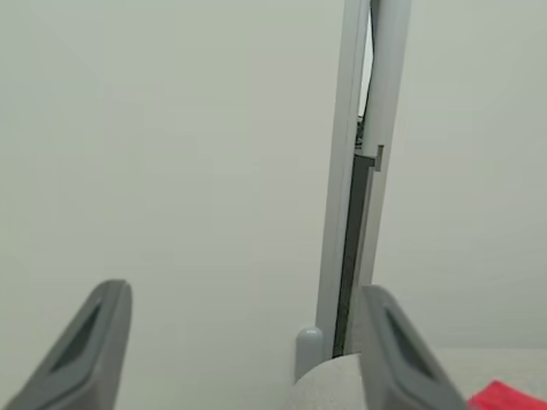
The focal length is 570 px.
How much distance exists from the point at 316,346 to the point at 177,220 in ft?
0.88

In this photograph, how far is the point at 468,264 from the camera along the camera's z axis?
2.612 feet

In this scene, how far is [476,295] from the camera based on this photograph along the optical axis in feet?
2.66

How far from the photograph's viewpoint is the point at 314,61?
0.70 meters

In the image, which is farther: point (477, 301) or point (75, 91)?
point (477, 301)

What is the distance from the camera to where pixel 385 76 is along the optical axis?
2.353 ft

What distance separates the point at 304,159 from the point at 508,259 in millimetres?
328

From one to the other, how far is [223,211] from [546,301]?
0.49 metres

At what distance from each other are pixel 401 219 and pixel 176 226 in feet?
0.98

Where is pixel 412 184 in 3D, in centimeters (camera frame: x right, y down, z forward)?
(18.1, -2.5, 75.6)

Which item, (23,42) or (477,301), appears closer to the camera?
(23,42)

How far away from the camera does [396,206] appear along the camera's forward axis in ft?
2.50

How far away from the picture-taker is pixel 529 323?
834mm

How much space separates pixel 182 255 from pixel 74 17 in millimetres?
309

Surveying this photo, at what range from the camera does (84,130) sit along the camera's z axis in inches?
26.92

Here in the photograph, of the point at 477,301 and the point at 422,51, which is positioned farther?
the point at 477,301

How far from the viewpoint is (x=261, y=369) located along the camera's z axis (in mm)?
800

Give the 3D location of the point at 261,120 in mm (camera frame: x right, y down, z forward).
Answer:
(-16, -102, 710)

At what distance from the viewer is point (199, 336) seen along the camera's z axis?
2.536 ft

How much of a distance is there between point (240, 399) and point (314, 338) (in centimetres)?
14.7

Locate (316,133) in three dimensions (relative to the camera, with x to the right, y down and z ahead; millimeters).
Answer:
(51, -88, 722)
